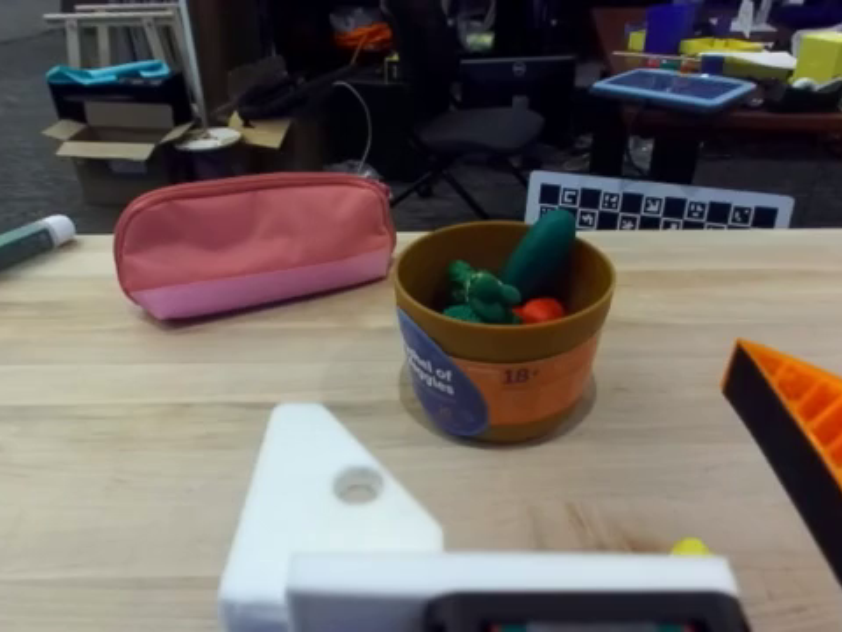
Lengthwise, the pink pouch comes in at around 0.233 metres.
From the lens, the orange-brown bucket is about 0.355 metres away.
Edge to edge, the pink pouch spans 0.109 metres.
The depth of the pink pouch is 0.536 metres.
